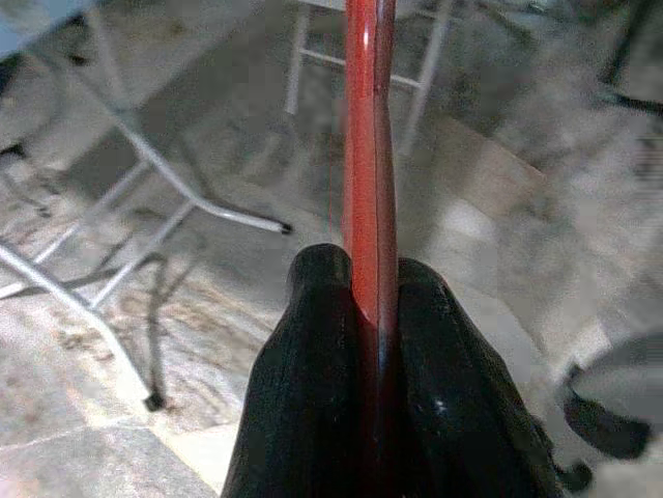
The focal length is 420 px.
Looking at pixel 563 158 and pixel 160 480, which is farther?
pixel 563 158

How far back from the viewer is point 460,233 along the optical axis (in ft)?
3.28

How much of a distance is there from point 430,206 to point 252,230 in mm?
455

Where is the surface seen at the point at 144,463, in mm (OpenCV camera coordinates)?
(-368, 417, 805)

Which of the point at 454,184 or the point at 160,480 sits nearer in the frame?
the point at 160,480

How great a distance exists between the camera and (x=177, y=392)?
34.25 inches

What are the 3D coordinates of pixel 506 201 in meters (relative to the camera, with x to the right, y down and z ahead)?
(0.432, -0.117, 1.045)

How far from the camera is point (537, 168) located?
3.596 ft

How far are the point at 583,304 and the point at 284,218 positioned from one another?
2.348 feet

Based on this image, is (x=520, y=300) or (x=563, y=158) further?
(x=563, y=158)

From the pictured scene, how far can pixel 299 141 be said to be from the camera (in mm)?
1224

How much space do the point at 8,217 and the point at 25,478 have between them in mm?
758

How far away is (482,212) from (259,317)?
0.60m

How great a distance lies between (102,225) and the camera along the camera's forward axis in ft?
3.77

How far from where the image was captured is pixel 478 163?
111.3cm

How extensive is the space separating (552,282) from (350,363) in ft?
3.22

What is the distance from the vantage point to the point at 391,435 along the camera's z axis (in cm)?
6.4

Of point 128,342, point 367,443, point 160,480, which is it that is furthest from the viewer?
point 128,342

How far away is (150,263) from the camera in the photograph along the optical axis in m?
1.06

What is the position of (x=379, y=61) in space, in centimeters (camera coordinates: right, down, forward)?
(1.0, -4.1, 9.1)

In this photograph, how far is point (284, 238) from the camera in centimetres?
104.0

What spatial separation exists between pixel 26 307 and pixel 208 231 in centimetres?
48.4

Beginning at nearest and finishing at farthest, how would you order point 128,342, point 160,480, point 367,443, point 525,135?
point 367,443 < point 160,480 < point 128,342 < point 525,135
